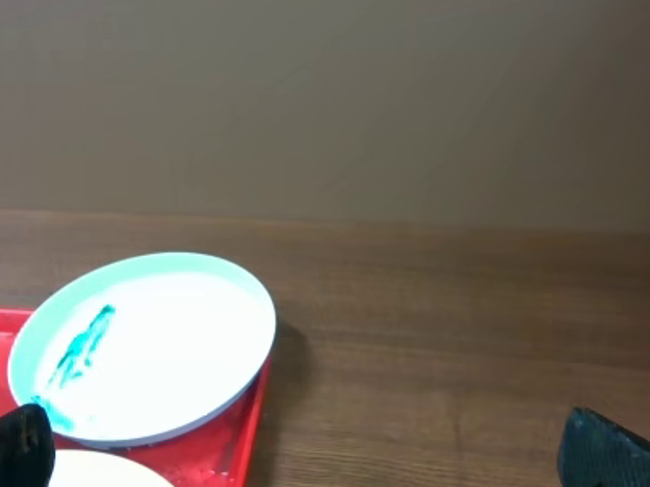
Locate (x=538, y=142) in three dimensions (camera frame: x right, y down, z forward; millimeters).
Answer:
(228, -108, 572)

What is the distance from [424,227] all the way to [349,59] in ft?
0.68

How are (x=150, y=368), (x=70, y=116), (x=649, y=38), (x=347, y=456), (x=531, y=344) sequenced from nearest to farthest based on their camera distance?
(x=347, y=456) → (x=150, y=368) → (x=531, y=344) → (x=649, y=38) → (x=70, y=116)

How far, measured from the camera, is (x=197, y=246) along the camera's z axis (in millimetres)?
561

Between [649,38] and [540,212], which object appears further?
[540,212]

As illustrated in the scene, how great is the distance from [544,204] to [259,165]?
1.068 ft

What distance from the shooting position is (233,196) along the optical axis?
24.35 inches

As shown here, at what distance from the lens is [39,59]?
0.56m

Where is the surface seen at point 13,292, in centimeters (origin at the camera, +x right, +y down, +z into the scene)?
(-28.4, 4.5, 47.0)

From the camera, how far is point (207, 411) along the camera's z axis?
1.015ft

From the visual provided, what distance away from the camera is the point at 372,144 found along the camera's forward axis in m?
0.58

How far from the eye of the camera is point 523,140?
0.57 metres

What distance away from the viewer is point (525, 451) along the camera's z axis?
32.4cm

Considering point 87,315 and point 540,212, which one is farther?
point 540,212

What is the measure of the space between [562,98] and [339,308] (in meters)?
0.32

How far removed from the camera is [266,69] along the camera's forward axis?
55.2 centimetres

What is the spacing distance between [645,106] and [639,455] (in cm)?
58.0

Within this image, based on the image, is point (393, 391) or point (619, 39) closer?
point (393, 391)

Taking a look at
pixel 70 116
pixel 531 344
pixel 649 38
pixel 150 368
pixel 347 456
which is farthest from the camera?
pixel 70 116

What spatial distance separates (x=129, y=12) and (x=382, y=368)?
0.43 meters

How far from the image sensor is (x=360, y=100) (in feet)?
1.84

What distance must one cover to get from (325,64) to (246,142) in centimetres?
12.1

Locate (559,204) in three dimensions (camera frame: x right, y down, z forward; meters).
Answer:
(0.264, -0.044, 0.603)
